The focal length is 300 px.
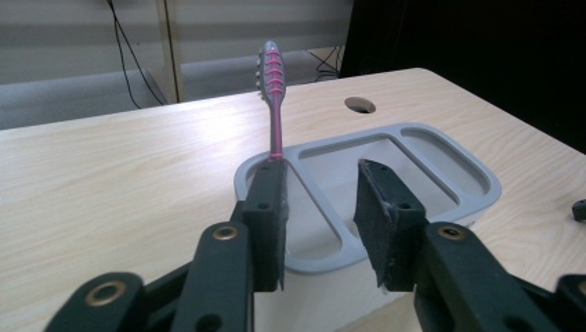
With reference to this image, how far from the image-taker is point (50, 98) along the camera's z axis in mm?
1372

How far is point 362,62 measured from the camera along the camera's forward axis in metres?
1.586

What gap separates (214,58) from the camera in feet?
4.965

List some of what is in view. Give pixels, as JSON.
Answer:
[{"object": "holder", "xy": [442, 162]}, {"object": "toothbrush", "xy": [274, 89]}]

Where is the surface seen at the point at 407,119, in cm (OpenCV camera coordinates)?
(17.2, -7.1, 45.3)

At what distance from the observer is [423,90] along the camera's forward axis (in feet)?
1.779

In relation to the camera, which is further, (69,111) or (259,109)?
(69,111)

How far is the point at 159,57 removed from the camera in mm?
1346

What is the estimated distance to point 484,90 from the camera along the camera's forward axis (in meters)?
1.122

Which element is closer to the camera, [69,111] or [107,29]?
[107,29]

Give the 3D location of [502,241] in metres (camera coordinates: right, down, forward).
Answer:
(0.207, 0.074, 0.295)

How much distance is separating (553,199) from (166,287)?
0.444 meters

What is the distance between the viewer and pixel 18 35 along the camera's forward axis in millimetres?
1028

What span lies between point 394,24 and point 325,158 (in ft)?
4.833

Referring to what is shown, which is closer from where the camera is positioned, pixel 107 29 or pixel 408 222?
pixel 408 222

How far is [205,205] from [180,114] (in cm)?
15.9

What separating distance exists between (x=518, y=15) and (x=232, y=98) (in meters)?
1.061

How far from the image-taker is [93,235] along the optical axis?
0.238 meters
